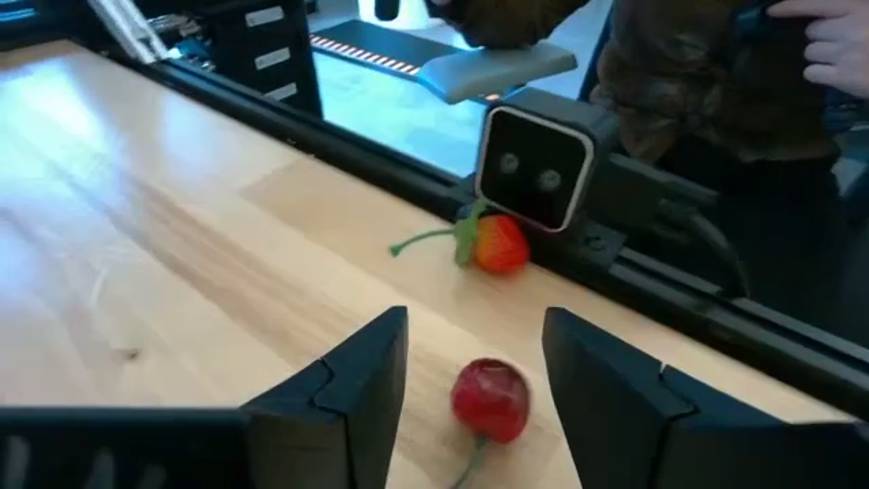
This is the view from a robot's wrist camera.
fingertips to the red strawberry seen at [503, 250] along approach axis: 63 mm
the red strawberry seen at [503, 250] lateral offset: Right by 15 mm
